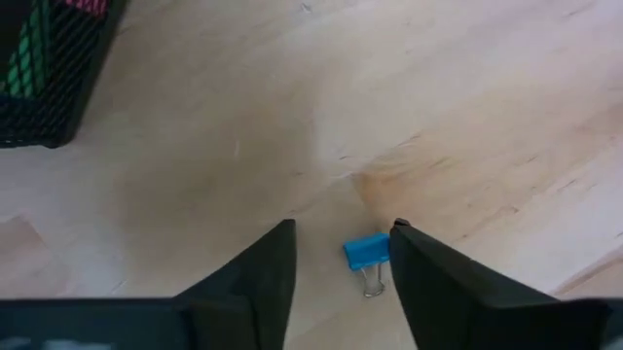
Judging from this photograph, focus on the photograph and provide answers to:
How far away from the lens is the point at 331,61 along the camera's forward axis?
10.3cm

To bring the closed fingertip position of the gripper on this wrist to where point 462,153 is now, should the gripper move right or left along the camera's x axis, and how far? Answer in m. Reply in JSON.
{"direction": "right", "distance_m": 0.043}

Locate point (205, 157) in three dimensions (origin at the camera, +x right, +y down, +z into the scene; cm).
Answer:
(-3.5, -0.7, 10.2)

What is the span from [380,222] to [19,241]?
117 mm

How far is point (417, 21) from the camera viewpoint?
0.341 feet

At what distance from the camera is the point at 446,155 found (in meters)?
0.112

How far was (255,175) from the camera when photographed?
0.345ft

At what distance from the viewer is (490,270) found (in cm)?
6.9

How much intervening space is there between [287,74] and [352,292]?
8.1 centimetres

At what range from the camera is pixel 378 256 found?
11.1 centimetres

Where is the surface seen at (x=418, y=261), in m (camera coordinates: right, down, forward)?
(0.027, 0.021, 0.080)

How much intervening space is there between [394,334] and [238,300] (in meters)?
0.089

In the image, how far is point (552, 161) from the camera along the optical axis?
11.9 centimetres

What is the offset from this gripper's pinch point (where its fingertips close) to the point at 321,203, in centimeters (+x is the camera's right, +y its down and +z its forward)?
(-0.8, -1.0, 0.0)

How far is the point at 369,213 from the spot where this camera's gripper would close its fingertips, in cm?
1.2

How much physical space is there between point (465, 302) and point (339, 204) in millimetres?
56

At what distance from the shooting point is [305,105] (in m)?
0.104

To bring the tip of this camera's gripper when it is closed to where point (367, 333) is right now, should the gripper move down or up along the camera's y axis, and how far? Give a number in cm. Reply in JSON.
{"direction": "down", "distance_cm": 4.0}

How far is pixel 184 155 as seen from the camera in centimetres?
10.1

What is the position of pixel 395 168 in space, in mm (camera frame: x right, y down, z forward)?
(29, -3, 111)

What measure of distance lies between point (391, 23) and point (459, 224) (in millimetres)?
75

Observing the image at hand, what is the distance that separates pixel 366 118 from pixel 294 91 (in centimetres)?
2.6
